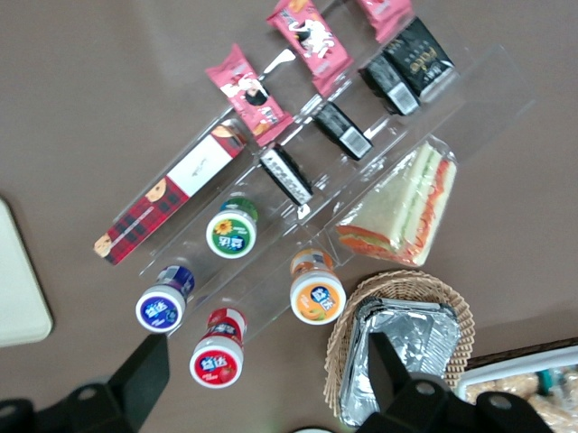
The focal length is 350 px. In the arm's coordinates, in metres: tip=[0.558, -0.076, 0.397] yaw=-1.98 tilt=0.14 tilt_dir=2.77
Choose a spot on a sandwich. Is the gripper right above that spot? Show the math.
Sandwich: pixel (405, 209)
Spot straight below the gripper: (285, 182)
Offset right in the image ≈ 0.117 m
Offset up in the image ≈ 0.010 m (measured parallel to the ground, though from here the point appears below the landing spot)
Image right, in the arm's axes = (cos(yaw), sin(yaw)) = (cos(-1.98), sin(-1.98)) = (-0.398, -0.917)
Image up, in the arm's axes = (-sin(yaw), cos(yaw)) = (0.917, -0.398)
Move = offset right * image right + offset up * image up = 0.117 * (-0.398, -0.917) + 0.010 * (0.917, -0.398) = (-0.037, -0.111) m
Target = tip + move = (0.558, -0.076) + (-0.037, -0.111) = (0.521, -0.187) m
Length of the move = sqrt((-0.037)^2 + (-0.111)^2) = 0.117 m
Lined up (within 0.02 m)? 0.117 >= 0.02, so no
